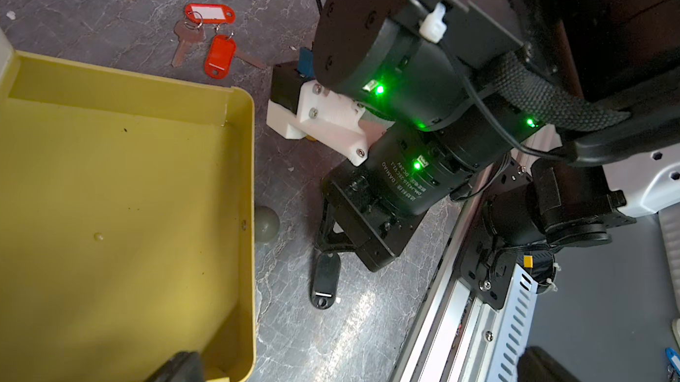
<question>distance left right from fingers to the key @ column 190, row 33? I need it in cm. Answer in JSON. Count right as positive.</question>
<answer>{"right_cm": -16}</answer>
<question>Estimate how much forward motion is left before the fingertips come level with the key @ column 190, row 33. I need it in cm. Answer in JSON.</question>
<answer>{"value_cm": 29}</answer>
